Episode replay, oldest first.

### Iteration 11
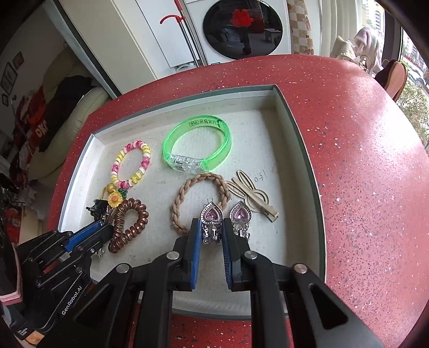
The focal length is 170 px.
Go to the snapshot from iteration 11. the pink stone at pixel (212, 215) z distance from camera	13.1 centimetres

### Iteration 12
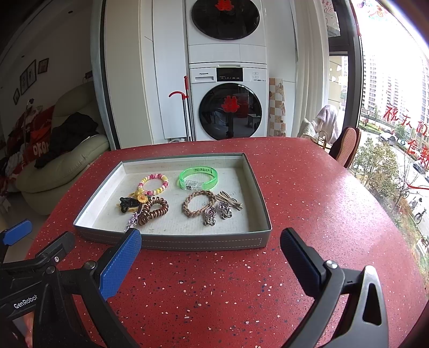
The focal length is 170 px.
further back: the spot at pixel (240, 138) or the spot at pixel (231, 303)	the spot at pixel (240, 138)
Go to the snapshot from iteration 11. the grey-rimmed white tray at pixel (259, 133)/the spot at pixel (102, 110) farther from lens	the spot at pixel (102, 110)
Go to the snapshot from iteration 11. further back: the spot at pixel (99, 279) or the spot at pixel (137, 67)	the spot at pixel (137, 67)
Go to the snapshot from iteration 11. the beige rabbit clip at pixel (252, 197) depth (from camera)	13.2 centimetres
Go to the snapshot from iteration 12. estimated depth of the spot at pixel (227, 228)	22.1 centimetres
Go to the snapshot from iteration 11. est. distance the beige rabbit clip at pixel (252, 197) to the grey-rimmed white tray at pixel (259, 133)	7.3 centimetres
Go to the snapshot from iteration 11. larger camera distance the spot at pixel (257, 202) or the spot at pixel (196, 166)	the spot at pixel (196, 166)
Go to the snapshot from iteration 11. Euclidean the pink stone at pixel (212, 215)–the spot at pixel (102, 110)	42.6 centimetres
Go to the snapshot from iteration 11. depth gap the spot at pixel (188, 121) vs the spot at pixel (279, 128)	2.6 centimetres
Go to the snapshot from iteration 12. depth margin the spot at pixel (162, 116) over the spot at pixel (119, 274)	113.8 centimetres
